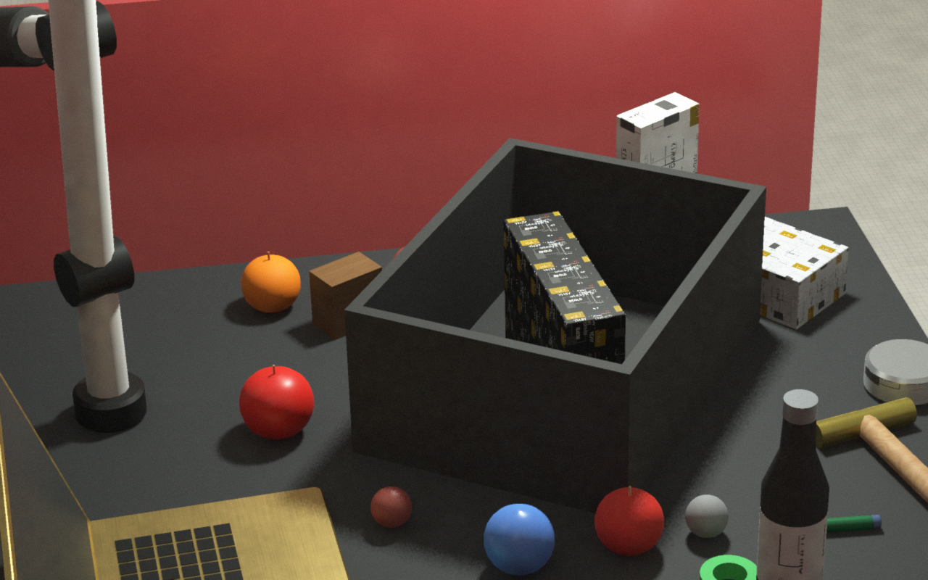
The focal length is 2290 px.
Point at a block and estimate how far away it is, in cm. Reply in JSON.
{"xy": [338, 290], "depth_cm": 249.2}
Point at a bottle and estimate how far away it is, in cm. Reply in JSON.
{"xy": [794, 499], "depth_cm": 200.4}
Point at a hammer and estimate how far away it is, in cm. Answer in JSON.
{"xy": [879, 437], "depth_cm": 229.3}
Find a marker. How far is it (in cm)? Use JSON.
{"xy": [853, 523], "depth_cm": 219.3}
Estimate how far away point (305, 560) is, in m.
2.161
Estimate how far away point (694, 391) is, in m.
2.348
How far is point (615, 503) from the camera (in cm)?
215.1
